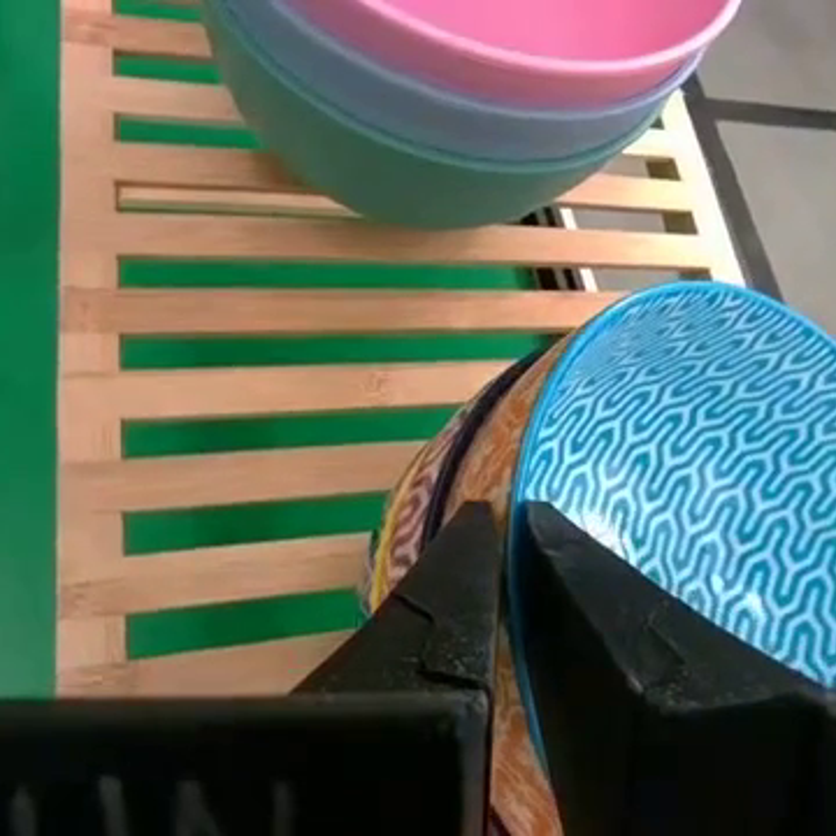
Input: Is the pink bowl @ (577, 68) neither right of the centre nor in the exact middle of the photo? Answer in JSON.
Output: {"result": "no"}
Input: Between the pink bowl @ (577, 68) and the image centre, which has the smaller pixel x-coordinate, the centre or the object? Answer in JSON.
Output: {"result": "the centre"}
